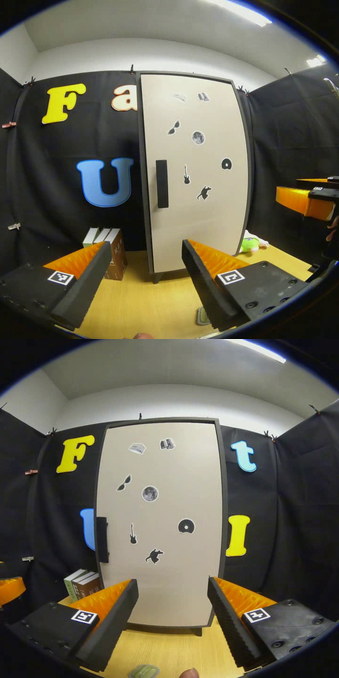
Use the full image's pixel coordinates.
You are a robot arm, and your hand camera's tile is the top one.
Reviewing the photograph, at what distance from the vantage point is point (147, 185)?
440 mm

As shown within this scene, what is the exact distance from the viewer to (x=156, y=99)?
43.2cm

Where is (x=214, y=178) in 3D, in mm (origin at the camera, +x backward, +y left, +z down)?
(-470, -146, 33)

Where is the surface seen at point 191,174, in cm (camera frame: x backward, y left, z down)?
(-45.3, -6.5, 1.5)

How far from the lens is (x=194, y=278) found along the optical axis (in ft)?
0.31

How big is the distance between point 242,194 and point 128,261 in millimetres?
710

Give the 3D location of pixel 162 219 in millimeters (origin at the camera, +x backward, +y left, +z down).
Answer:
(-448, 16, 176)

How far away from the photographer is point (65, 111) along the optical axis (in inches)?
27.21

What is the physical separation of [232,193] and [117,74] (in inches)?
42.59

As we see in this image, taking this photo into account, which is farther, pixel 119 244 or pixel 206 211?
pixel 119 244

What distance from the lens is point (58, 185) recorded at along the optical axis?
2.232ft

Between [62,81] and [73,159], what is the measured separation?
66.8cm

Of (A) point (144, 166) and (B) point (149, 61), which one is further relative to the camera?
(B) point (149, 61)

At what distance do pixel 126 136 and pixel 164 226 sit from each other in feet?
2.04

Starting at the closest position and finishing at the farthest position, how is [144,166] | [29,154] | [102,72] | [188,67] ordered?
[144,166] < [29,154] < [102,72] < [188,67]

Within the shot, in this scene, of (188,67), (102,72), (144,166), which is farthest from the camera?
(188,67)

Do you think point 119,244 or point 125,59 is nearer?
point 119,244

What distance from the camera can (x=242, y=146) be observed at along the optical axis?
0.49 m

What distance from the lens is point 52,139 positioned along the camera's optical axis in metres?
0.66

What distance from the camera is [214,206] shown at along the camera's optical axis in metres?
0.48

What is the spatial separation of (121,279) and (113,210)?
0.45 m

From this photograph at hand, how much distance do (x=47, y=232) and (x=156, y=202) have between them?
781 millimetres

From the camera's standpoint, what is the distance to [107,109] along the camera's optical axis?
79.9 cm
